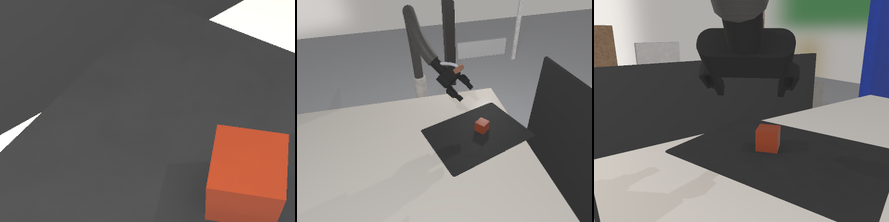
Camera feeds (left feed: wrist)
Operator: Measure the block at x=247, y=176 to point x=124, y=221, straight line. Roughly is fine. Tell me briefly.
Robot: They're about 10 cm apart.
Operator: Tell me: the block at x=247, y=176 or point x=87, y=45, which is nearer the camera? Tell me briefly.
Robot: Should be the block at x=247, y=176.
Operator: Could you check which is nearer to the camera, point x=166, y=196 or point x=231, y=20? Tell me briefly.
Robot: Closer: point x=166, y=196
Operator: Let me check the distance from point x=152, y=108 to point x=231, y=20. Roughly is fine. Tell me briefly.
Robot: They're about 15 cm apart.
